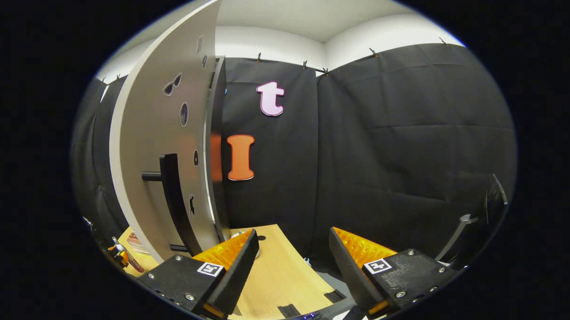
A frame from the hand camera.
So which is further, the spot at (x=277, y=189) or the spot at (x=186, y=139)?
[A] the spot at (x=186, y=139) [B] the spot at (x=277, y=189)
B

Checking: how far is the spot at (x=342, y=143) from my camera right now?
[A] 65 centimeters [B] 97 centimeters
B

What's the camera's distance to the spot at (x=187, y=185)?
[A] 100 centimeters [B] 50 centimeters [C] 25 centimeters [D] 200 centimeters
C

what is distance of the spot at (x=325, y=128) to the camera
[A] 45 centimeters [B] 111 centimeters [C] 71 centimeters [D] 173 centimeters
B

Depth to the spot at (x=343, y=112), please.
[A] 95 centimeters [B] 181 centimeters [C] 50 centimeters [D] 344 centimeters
A

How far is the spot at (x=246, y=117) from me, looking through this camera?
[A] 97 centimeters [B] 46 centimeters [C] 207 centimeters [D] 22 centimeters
A

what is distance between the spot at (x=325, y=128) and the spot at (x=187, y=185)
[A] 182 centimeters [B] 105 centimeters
B

